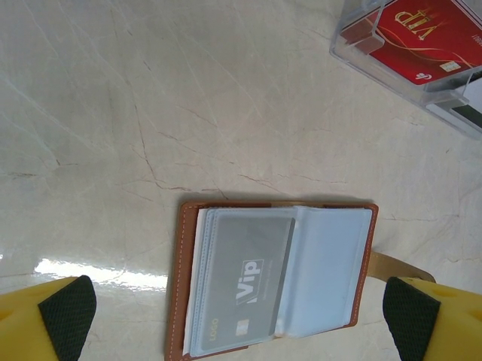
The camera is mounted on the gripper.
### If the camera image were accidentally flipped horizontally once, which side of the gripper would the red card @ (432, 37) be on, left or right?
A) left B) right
A) left

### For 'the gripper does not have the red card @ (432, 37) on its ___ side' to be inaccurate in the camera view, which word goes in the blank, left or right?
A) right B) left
A) right

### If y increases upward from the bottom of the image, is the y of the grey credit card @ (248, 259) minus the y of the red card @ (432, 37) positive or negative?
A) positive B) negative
B) negative

